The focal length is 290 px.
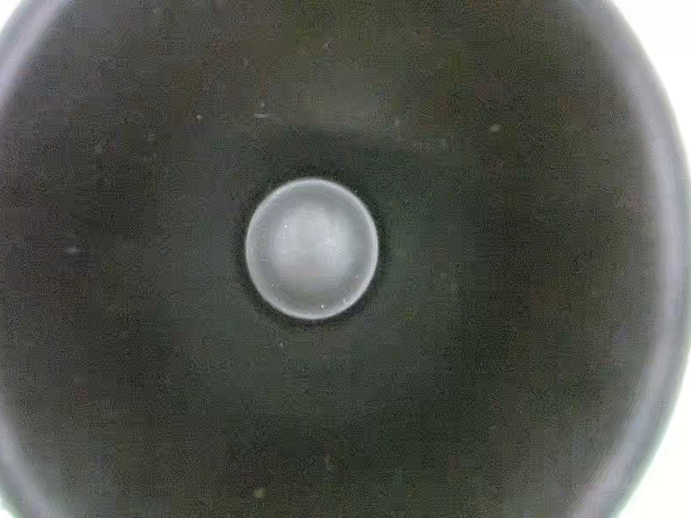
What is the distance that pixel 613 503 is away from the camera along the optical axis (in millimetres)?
63

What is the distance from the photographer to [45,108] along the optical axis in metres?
0.049

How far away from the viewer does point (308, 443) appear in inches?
2.85

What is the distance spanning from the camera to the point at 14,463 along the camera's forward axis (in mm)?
49

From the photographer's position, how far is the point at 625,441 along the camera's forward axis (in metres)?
0.065

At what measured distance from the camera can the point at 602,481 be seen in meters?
0.065

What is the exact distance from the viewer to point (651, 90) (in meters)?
0.061

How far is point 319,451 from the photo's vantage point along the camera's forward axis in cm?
7.3

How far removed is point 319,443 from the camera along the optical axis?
0.243 ft
